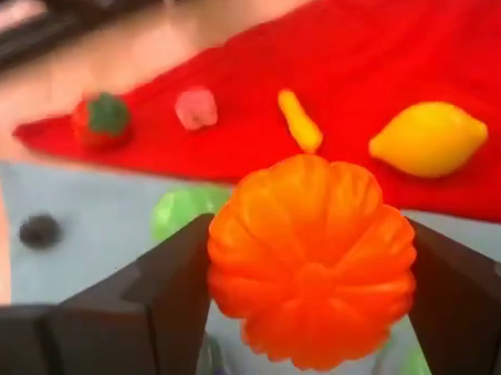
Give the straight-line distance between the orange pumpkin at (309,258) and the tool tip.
The gap is 2.8 cm.
